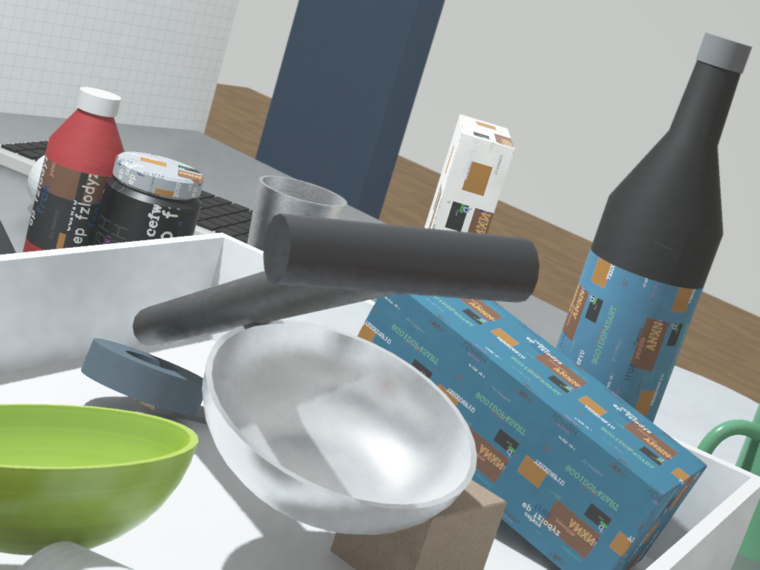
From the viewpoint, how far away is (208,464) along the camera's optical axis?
0.758 metres

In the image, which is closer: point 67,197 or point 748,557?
point 748,557

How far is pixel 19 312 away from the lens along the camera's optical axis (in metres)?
0.787

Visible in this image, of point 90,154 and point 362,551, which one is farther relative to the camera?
point 90,154

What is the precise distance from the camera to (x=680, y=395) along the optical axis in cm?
115.7

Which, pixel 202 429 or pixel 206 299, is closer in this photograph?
pixel 206 299

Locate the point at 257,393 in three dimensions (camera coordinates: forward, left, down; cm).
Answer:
(68.4, 6.1, 5.4)

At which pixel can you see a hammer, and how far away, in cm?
(349, 267), 51.9 cm

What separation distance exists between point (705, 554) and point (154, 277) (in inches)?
15.51

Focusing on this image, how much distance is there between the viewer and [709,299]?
5.327 meters

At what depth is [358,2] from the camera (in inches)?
124.58

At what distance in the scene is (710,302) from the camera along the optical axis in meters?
5.277

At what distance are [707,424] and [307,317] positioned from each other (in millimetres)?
378

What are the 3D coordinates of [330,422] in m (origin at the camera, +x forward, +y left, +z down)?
(0.700, 0.025, 0.070)

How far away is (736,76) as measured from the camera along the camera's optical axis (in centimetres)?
84.0

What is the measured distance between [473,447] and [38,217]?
46.5 cm

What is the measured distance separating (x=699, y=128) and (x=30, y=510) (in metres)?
0.510

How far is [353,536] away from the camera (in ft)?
2.263

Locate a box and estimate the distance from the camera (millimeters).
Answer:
(543, 431), 745 millimeters
